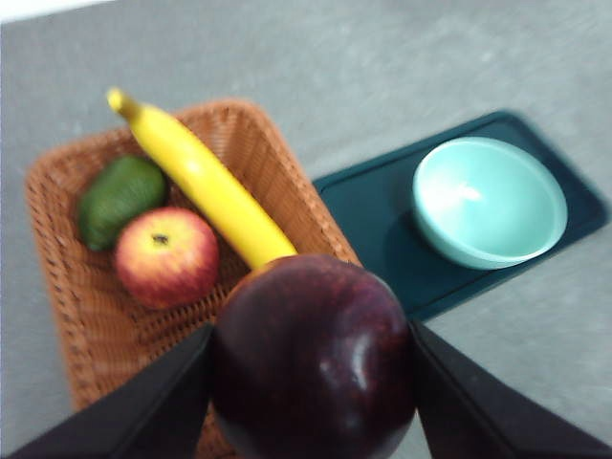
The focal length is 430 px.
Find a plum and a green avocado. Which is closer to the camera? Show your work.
Plum: pixel (314, 358), depth ≈ 9.2 cm
Green avocado: pixel (120, 195), depth ≈ 32.6 cm
Compare the depths: 9.2 < 32.6
Closer to the camera: plum
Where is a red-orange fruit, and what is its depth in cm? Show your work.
Position in the image: (165, 256)
Opposite edges: (154, 210), (178, 305)
Size in the image = sqrt((178 - 154)^2 + (305 - 210)^2) = 98 px
True size ≈ 6.9 cm
Distance from the camera = focal length * true size / size in the image = 430 * 6.9 / 98 = 30.3 cm
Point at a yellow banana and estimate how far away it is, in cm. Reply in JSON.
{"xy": [202, 179], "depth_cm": 33.6}
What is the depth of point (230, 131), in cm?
39.1
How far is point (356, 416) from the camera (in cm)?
9.0
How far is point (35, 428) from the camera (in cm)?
30.0
